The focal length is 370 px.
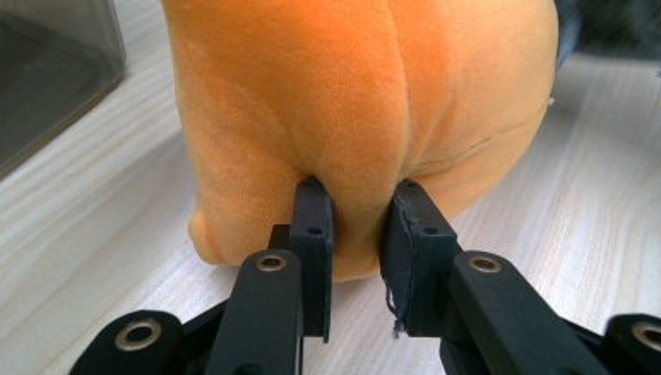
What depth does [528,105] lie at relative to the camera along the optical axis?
12.3 centimetres

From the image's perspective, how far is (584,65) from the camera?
0.869 feet

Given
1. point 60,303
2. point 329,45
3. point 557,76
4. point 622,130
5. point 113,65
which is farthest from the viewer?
point 557,76

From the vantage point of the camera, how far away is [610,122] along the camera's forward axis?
0.753 ft

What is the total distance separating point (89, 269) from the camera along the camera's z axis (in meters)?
0.14

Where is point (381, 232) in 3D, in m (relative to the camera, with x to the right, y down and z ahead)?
(0.013, 0.011, 0.096)

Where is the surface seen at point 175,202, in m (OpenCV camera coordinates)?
(-0.069, 0.007, 0.162)

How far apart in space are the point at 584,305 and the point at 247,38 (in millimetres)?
166

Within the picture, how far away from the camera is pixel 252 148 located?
0.288 feet

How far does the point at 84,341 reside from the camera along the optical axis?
12.5cm

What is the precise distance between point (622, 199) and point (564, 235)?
47mm

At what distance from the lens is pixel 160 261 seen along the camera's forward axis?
0.478ft

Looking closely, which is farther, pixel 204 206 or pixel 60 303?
pixel 60 303

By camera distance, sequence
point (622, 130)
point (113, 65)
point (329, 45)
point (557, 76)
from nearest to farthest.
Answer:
point (329, 45), point (113, 65), point (622, 130), point (557, 76)

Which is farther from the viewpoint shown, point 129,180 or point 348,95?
point 129,180

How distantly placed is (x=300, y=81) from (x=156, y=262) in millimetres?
103

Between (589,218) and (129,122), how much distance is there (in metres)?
0.23

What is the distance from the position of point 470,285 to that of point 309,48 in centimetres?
5.2

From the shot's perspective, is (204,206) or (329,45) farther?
(204,206)

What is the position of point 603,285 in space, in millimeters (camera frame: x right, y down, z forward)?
(118, 42, 162)

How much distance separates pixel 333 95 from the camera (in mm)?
75

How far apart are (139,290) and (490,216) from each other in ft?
0.51

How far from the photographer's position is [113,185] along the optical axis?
16.4 cm
